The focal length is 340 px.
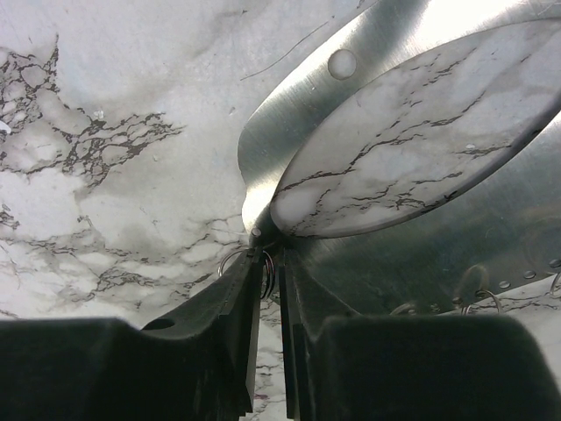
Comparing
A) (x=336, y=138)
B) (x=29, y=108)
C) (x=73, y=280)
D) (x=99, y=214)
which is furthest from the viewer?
(x=73, y=280)

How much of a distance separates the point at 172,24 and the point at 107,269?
134mm

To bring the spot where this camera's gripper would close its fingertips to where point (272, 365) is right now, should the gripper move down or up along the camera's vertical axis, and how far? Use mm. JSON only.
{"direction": "down", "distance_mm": 68}

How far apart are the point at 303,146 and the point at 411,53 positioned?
4.7 centimetres

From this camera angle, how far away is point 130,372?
0.04 meters

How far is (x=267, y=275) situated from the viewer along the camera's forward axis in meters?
0.16

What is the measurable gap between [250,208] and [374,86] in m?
0.07

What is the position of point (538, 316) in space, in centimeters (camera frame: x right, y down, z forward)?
(10.8, 4.3, 14.3)

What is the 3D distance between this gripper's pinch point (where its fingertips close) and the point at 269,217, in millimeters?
18

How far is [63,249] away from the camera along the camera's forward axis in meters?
0.19

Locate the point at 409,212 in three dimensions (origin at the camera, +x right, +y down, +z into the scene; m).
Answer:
(0.049, 0.000, 0.134)

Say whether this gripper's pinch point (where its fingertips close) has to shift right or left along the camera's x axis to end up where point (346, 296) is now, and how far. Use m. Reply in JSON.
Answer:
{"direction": "right", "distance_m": 0.035}

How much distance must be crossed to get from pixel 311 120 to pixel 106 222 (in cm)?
11.7

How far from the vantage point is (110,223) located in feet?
0.57

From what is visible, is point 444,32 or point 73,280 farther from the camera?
point 73,280

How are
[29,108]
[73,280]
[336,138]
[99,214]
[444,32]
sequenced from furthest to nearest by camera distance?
[73,280] > [99,214] > [29,108] > [336,138] > [444,32]

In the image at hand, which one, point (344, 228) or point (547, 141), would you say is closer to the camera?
point (547, 141)

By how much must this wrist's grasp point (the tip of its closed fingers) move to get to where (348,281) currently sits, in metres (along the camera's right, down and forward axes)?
(0.035, 0.012, 0.006)

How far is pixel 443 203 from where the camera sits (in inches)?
5.11

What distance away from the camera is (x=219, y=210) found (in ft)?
0.51

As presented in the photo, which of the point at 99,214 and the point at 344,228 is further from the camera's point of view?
the point at 99,214

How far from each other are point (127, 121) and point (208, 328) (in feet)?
0.36

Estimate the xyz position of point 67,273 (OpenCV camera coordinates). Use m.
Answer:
(-0.127, 0.035, 0.200)

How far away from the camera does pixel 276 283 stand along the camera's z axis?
0.547 feet

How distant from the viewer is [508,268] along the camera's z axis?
0.443ft

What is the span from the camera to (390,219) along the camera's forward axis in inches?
5.40

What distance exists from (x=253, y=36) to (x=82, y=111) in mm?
83
